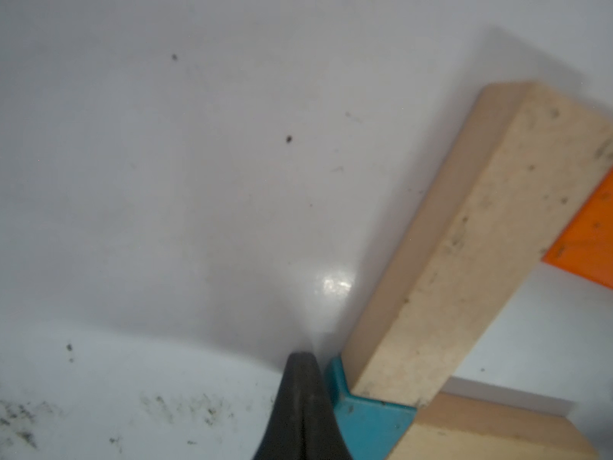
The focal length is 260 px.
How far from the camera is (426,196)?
0.072 meters

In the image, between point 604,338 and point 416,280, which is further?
point 604,338

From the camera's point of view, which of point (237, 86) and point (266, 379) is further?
point (266, 379)

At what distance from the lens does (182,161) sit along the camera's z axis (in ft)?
0.209

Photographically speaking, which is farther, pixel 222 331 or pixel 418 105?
pixel 222 331

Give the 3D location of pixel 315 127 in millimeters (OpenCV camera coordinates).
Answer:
(2, -23, 63)

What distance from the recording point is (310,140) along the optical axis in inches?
2.51

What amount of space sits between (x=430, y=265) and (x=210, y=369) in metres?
0.081

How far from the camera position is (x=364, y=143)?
6.5 centimetres

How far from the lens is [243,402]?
102 millimetres

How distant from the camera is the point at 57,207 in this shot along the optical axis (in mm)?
66

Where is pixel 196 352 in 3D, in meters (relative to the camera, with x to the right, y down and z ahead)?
(-0.038, 0.040, 0.090)

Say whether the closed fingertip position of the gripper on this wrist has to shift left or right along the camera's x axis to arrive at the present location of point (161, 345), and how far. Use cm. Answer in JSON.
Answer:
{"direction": "left", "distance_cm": 4.8}

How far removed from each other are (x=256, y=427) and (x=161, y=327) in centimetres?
6.0

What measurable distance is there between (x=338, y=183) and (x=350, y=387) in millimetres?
60

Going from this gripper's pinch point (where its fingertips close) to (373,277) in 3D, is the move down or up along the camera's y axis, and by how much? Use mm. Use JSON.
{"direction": "up", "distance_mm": 34}

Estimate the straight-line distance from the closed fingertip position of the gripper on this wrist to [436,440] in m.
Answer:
0.056

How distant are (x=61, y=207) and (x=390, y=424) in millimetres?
117

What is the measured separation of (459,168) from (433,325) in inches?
1.59

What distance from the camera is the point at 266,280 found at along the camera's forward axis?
0.263 feet

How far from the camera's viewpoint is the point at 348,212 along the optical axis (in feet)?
0.238

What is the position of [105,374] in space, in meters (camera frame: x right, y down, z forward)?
(-0.071, 0.048, 0.091)

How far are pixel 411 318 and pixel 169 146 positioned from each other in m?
0.075

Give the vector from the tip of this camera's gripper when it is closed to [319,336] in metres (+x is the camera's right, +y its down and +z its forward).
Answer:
(0.006, -0.014, -0.005)

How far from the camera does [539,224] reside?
0.063 m
